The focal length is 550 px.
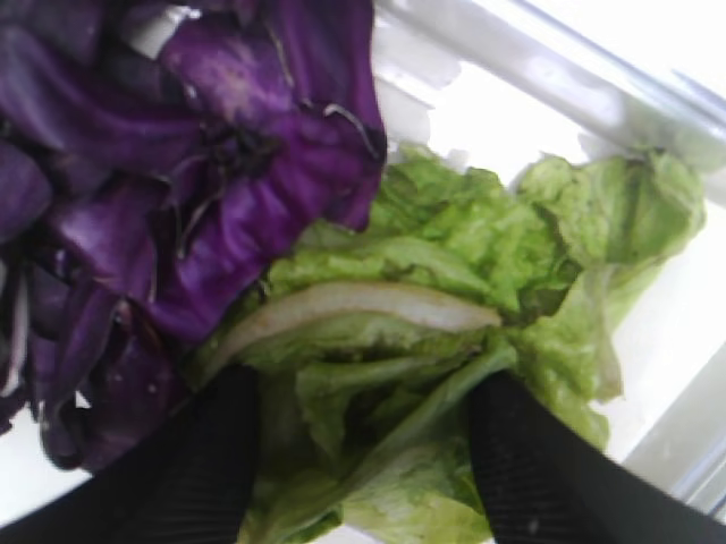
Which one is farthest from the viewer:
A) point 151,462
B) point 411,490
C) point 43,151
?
point 411,490

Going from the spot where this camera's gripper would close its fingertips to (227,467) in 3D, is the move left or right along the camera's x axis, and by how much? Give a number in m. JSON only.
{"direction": "left", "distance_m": 0.024}

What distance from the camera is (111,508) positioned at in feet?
0.22

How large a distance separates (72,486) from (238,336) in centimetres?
8.7

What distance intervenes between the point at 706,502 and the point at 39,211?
0.578 ft

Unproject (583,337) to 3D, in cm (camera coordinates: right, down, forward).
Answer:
(4.2, 1.6, 10.7)

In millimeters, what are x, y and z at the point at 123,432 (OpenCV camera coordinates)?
(-50, 37, 115)

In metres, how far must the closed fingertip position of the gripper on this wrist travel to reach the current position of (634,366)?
0.07

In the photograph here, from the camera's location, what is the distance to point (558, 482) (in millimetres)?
75

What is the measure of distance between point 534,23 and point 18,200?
103 mm

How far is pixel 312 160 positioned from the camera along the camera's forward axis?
4.12 inches

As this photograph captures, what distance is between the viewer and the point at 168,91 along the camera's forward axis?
109 millimetres

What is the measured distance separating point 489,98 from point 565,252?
1.43 inches

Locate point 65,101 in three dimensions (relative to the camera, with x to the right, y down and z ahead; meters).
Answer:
(-0.050, -0.026, 0.093)

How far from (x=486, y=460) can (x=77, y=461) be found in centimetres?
8.6

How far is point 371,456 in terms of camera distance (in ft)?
0.36

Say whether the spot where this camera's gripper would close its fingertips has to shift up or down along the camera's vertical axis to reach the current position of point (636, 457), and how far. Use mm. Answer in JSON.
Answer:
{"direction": "down", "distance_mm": 20}

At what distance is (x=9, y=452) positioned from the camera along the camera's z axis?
15.2cm

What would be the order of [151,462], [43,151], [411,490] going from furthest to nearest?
[411,490], [43,151], [151,462]

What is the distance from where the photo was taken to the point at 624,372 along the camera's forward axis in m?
0.14

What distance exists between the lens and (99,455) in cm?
12.0

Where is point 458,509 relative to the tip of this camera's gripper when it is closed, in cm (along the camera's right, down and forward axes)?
(2.3, 2.9, 1.6)

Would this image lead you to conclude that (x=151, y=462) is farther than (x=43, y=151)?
No

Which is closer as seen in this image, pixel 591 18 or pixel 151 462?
pixel 151 462

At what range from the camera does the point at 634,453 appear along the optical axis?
0.478 feet
